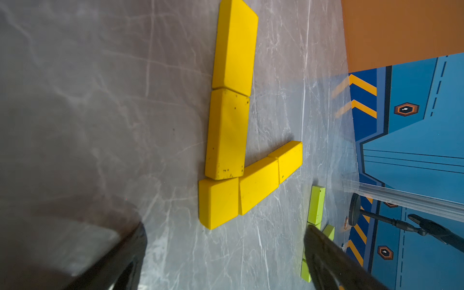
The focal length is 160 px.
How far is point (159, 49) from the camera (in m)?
0.09
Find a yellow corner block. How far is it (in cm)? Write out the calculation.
Location: (218, 200)
Endpoints: (218, 180), (218, 226)
Span in the image = 226 - 180 = 46 px
Physical span ≈ 3.2 cm
Distance = focal length × physical span / span in the image = 160 × 3.2 / 46 = 11.1 cm
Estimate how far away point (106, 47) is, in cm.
7.7
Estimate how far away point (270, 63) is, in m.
0.17
